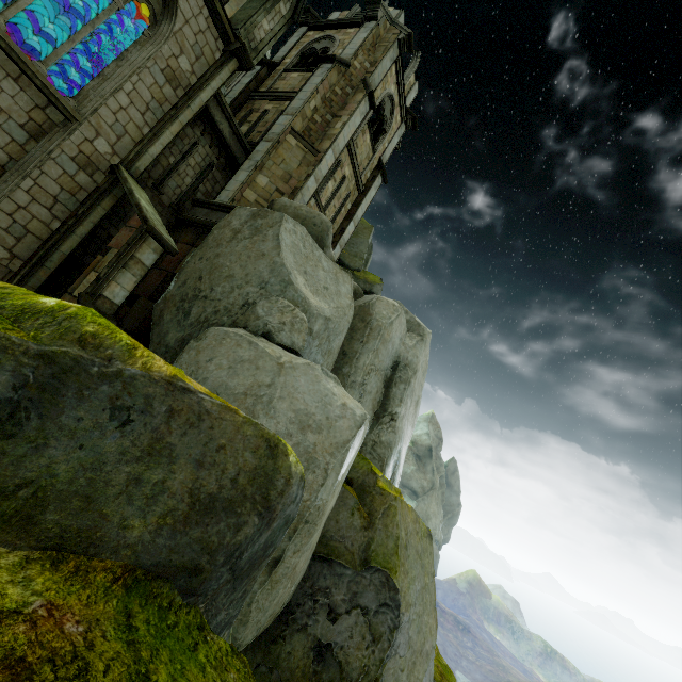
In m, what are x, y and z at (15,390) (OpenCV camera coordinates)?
(-1.83, 0.28, 1.92)

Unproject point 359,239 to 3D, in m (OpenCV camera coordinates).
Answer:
(1.24, -6.78, 22.73)

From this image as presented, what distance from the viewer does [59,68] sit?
15320 mm

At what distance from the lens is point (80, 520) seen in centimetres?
188

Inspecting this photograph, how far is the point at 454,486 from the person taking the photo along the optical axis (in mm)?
66812

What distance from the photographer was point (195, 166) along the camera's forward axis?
12570 millimetres

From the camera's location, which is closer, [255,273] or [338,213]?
[255,273]

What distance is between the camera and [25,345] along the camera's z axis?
194 centimetres

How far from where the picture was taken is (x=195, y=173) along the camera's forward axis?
1266 centimetres

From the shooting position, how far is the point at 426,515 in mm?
53594

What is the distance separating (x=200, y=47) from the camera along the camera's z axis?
11.1 metres

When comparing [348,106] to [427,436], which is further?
[427,436]

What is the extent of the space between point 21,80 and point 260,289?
24.1ft

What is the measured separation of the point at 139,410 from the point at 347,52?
20235mm

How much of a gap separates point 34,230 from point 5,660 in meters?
11.0

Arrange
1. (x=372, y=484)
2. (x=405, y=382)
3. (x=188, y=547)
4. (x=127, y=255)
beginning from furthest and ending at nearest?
(x=405, y=382), (x=372, y=484), (x=127, y=255), (x=188, y=547)

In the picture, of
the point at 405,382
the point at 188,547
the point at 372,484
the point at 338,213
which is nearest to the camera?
the point at 188,547

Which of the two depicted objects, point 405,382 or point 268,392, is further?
point 405,382

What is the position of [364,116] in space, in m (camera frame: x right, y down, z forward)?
(1.14, -10.63, 16.16)

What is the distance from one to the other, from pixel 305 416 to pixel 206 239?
7.25 m

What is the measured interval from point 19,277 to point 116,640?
10423 millimetres

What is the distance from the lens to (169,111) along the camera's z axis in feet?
35.3

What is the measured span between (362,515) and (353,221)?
563 inches
